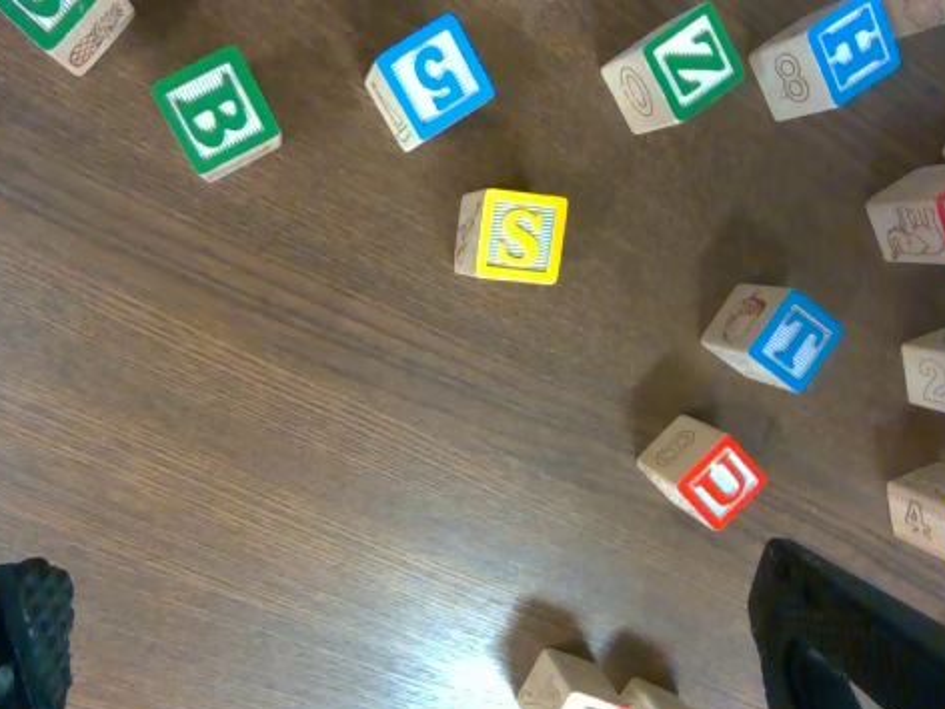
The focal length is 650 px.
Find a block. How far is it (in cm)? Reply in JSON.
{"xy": [427, 83], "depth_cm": 21.0}
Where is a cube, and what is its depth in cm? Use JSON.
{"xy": [677, 71], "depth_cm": 22.2}
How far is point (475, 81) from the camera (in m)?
0.21
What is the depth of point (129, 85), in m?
0.23
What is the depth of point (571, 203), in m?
0.26
